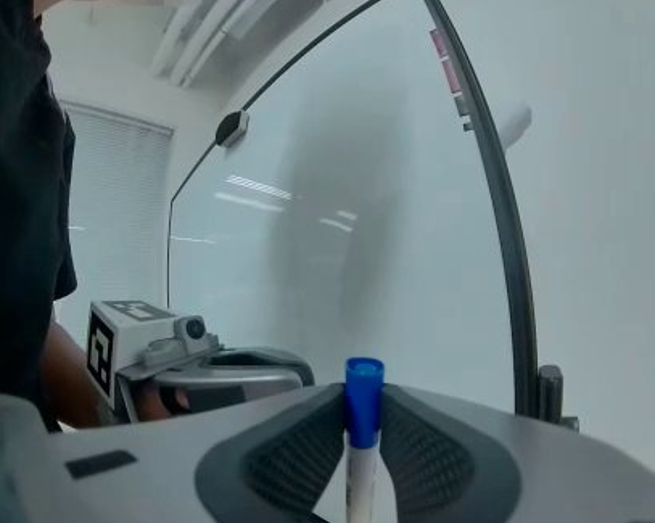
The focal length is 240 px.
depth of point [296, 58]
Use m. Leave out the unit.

0.431

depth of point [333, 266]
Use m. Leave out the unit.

0.319

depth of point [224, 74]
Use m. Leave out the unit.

1.578

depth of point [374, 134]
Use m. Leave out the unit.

0.287

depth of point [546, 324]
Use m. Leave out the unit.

0.154

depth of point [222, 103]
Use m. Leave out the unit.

1.570

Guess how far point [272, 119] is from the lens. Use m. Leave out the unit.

0.458

